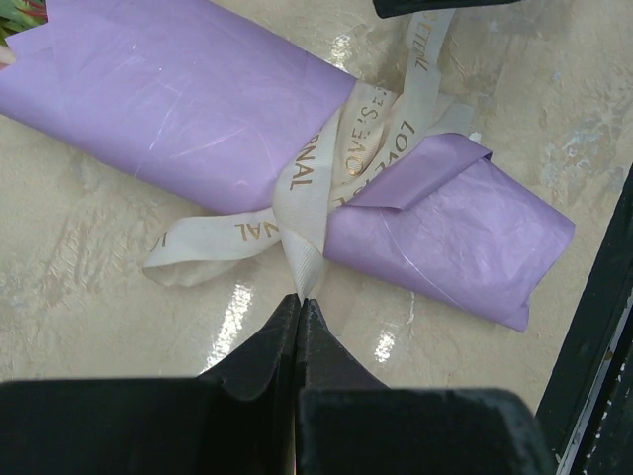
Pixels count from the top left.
The distance from the camera to the point at (479,350) comes out to 25.9cm.
By my estimate, the point at (491,252) is 21.6cm from the camera.
Between the point at (507,349) and the point at (328,368), the object deeper in the scene is the point at (507,349).
Relative to the camera, the point at (509,268) sits at a depth of 21.6cm.
Looking through the camera, the point at (331,219) is about 20.5cm away.
